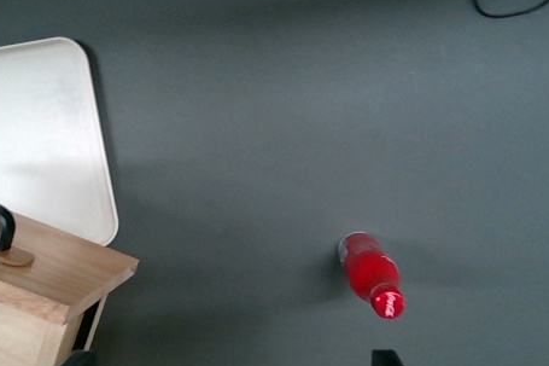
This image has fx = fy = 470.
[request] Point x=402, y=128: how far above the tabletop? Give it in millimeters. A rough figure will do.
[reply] ~0 mm
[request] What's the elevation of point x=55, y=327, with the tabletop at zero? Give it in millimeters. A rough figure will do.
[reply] ~373 mm
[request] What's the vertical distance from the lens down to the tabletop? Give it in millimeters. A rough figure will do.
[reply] ~588 mm
